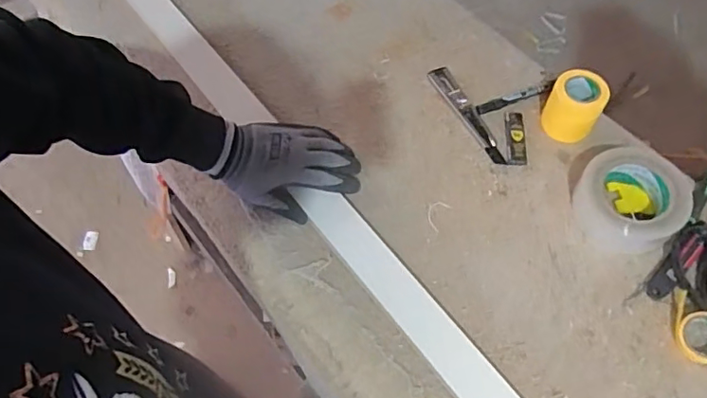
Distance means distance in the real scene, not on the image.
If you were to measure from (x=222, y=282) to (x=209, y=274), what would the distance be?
4.4cm

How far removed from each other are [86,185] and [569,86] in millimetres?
1328

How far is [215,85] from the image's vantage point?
77.9 cm

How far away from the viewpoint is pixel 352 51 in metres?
0.81

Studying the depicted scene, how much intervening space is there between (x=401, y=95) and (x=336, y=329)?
1.136ft

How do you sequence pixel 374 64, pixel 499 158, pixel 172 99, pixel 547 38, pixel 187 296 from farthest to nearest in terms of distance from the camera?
pixel 547 38 → pixel 187 296 → pixel 374 64 → pixel 499 158 → pixel 172 99

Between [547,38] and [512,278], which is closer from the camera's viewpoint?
[512,278]

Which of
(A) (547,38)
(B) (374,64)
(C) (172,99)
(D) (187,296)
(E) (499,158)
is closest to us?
(C) (172,99)

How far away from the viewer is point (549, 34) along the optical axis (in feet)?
6.63

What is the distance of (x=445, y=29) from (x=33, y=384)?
2.445 ft

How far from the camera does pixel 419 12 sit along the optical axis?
2.856ft

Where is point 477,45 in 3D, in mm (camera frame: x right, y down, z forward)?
(180, -224, 814)

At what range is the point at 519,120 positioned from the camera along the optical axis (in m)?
0.75

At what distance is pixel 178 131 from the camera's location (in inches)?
23.24

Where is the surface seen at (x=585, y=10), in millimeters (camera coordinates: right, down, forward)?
(860, -698, 2078)

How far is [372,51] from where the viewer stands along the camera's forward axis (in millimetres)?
817

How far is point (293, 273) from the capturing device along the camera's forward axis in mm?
646

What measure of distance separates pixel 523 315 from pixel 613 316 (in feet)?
0.33

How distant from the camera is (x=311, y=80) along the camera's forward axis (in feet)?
2.55

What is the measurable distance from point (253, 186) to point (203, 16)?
1.091 feet

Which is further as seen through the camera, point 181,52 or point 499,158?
point 181,52

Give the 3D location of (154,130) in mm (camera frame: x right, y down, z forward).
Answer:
(-203, -70, 574)

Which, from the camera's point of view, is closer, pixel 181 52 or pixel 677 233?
pixel 677 233
